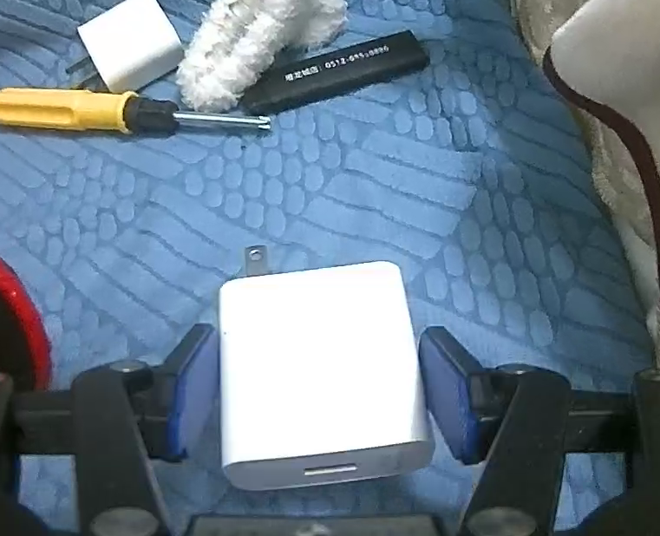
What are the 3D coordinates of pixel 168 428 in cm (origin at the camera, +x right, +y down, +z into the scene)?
(-2.5, 2.6, 9.9)

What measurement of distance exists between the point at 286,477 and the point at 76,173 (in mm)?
205

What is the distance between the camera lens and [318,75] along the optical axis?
281 mm

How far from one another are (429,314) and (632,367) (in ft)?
0.251

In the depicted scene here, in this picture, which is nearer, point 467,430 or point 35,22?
point 467,430

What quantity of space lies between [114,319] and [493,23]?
0.213 metres

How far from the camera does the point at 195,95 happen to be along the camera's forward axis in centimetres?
28.1

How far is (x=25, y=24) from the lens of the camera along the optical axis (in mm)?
297

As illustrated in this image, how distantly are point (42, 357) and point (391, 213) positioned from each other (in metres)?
0.140

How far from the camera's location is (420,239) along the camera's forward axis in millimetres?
244

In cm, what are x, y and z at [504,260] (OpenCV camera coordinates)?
(6.5, -0.2, 23.5)

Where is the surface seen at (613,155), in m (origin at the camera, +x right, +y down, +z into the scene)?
(0.105, -0.039, 0.219)

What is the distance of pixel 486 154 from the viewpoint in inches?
10.03

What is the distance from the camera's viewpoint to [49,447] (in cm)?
8.9

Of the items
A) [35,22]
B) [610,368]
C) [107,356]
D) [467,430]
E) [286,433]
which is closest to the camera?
[467,430]

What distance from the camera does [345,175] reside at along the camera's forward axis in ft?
0.862

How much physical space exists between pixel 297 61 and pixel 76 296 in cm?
14.5

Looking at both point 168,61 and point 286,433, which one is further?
point 168,61

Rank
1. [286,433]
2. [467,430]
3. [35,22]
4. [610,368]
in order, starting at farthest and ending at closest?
[35,22] > [610,368] > [286,433] > [467,430]

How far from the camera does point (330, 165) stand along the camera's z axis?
0.874 ft

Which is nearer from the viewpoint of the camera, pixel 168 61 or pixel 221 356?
pixel 221 356

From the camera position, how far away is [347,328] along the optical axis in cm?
13.9

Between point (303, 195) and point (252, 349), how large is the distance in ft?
0.433
